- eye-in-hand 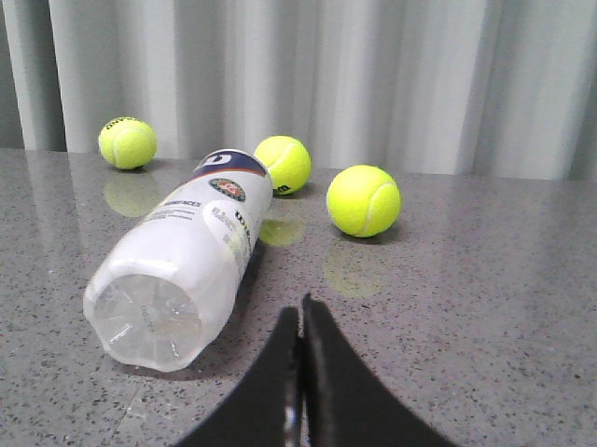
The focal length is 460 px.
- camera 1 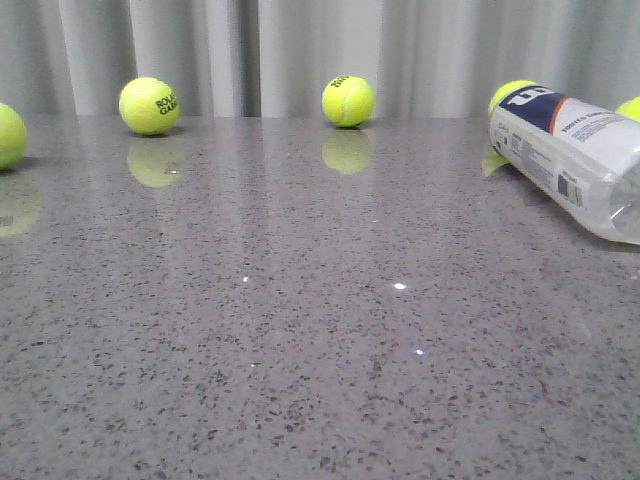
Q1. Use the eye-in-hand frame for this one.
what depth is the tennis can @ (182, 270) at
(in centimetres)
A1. 22.5 centimeters.

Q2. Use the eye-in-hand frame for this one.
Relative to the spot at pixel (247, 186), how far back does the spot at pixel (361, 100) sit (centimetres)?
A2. 28.0 centimeters.

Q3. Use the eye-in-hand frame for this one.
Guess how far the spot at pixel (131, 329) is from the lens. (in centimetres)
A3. 23.5 centimeters.

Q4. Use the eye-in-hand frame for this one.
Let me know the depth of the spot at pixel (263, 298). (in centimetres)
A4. 31.7 centimeters.

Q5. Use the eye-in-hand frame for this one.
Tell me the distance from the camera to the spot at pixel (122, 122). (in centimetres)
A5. 56.7 centimeters.

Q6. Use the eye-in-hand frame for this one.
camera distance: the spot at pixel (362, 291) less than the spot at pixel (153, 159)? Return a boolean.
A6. True

